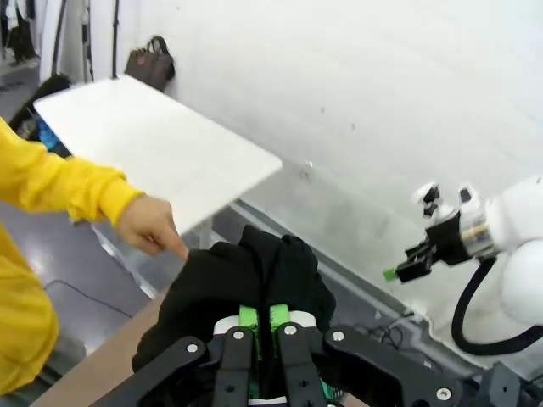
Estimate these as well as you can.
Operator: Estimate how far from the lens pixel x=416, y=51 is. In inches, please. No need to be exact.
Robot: 42 in
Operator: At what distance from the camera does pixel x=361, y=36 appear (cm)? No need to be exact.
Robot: 117 cm
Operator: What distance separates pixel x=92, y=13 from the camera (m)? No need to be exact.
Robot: 2.06 m
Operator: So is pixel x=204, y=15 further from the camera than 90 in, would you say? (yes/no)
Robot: no
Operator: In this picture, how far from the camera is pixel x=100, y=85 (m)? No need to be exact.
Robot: 1.38 m
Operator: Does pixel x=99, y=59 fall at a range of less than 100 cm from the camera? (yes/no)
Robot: no
